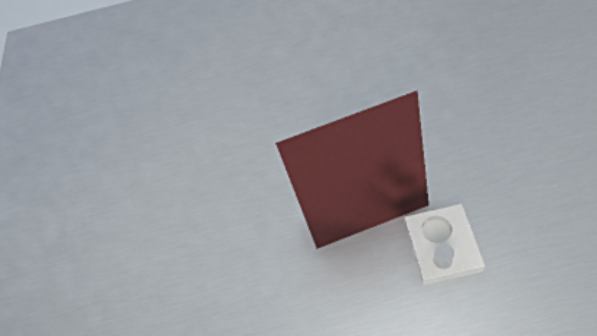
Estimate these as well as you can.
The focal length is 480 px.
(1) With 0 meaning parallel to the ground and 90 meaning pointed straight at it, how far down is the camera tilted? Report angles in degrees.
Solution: 56 deg
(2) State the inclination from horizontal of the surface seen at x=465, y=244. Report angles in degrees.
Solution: 0 deg
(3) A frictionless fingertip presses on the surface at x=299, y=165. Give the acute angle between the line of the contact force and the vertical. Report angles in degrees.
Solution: 75 deg
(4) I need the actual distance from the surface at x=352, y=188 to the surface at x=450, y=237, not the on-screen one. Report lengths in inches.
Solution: 5 inches
